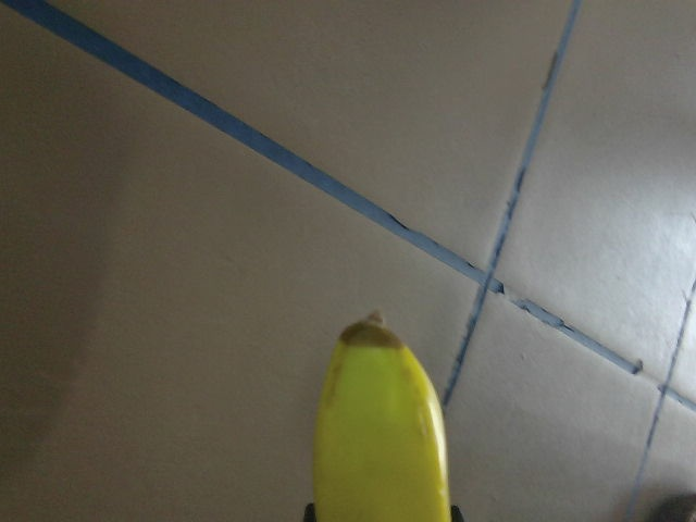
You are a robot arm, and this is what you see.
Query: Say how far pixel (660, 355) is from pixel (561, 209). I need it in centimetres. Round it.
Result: Approx. 30 cm.
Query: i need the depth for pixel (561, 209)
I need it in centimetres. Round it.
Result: Approx. 45 cm.
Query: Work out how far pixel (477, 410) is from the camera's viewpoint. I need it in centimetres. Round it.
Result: Approx. 42 cm.
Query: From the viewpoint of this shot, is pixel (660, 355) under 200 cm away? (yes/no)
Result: Yes.
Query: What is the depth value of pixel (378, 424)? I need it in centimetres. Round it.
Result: Approx. 13 cm.
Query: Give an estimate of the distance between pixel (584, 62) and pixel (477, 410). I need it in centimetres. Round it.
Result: Approx. 32 cm.
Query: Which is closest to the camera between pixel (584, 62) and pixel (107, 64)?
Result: Pixel (107, 64).
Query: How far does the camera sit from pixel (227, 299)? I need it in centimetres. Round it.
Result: Approx. 28 cm.
